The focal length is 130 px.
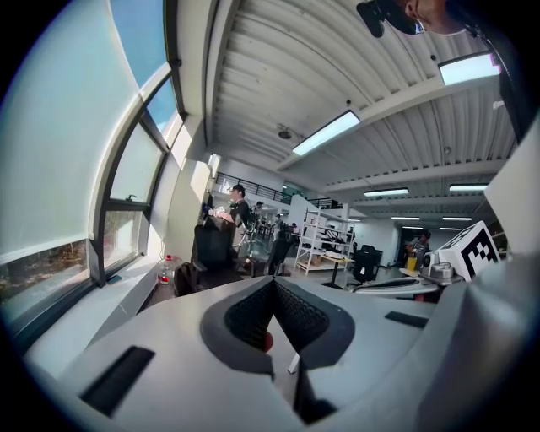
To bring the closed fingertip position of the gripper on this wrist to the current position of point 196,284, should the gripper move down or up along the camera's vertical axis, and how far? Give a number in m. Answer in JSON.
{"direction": "down", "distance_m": 0.757}

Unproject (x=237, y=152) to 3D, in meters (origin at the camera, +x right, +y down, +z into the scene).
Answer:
(-0.795, -1.453, 2.791)

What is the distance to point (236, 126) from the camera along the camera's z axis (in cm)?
202.8

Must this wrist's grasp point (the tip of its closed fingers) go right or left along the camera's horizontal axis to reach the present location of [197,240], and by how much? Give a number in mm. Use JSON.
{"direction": "left", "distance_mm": 893}

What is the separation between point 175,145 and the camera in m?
1.398

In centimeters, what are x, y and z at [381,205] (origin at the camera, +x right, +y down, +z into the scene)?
(370.0, -26.7, 345.6)

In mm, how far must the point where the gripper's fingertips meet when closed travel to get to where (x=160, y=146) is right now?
1876

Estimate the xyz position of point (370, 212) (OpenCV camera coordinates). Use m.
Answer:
(3.751, -0.046, 4.067)

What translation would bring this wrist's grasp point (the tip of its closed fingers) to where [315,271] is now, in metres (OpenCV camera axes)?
(1.331, 1.676, 3.373)

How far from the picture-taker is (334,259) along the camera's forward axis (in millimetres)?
2448

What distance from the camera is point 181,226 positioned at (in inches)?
58.37

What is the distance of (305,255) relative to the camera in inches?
155.92

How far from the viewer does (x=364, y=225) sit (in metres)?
4.544

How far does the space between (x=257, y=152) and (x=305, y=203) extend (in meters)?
2.433

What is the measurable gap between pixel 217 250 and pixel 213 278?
39.1cm

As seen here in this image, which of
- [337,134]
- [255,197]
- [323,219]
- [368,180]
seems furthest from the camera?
[255,197]

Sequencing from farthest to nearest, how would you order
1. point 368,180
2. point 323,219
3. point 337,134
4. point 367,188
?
1. point 323,219
2. point 367,188
3. point 368,180
4. point 337,134

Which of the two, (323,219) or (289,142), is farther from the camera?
(323,219)

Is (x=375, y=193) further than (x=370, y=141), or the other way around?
(x=375, y=193)

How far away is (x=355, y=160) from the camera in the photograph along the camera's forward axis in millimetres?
2235

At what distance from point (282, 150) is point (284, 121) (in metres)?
0.844

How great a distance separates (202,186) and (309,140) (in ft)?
5.314

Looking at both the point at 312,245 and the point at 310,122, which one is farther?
the point at 312,245

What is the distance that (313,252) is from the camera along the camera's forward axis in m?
3.311

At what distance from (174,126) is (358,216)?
5.874 m

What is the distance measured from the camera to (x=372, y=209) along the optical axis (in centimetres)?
397.9

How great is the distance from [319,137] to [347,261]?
2.485 m
